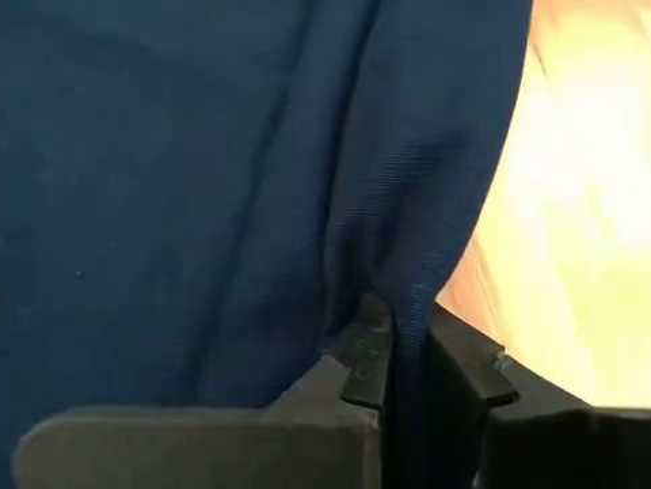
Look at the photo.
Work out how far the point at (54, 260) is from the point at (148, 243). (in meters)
They're about 0.023 m apart.
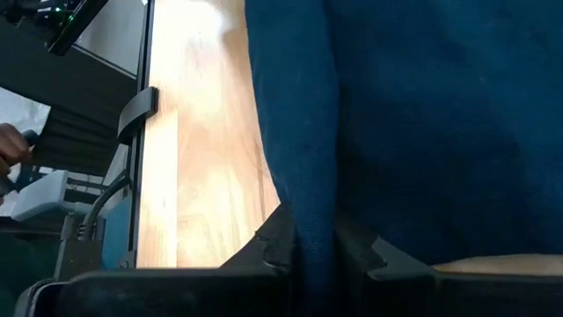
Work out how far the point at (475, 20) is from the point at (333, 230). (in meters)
They're about 0.115 m apart.
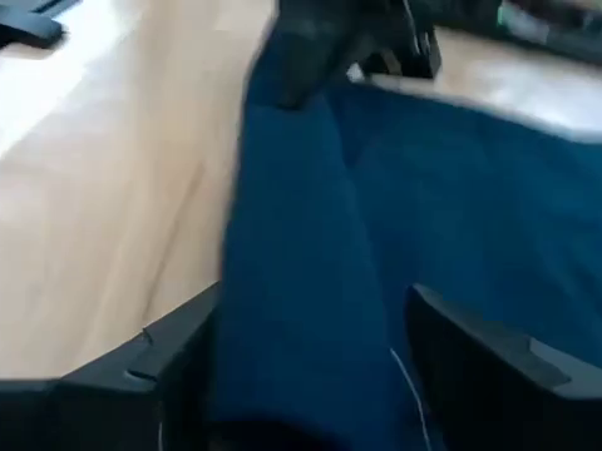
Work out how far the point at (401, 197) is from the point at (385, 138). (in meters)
They're about 0.050 m apart.
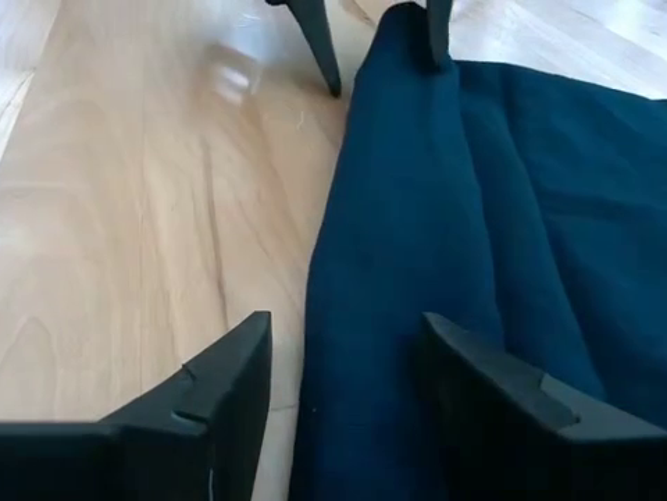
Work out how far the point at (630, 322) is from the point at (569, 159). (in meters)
They're about 0.071 m apart.
